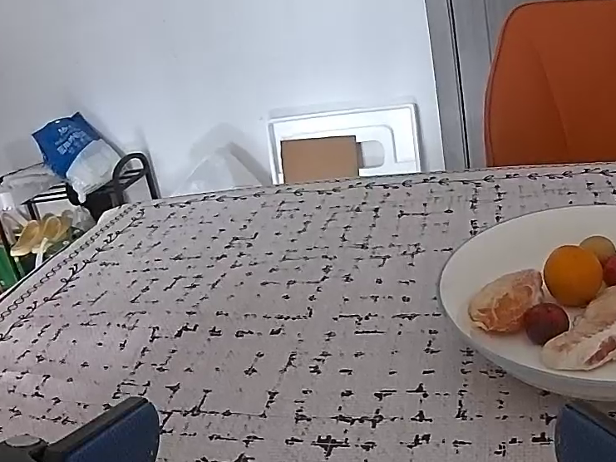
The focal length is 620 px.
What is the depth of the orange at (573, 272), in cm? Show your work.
Actual size ≈ 3.8 cm
Edges: (573, 246), (573, 306)
Apparent size = 306 − 246 = 60 px
Depth = focal length × actual size / apparent size = 620 × 3.8 / 60 = 39.3 cm
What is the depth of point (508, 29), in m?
0.820
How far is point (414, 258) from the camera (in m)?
0.479
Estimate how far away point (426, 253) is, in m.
0.479
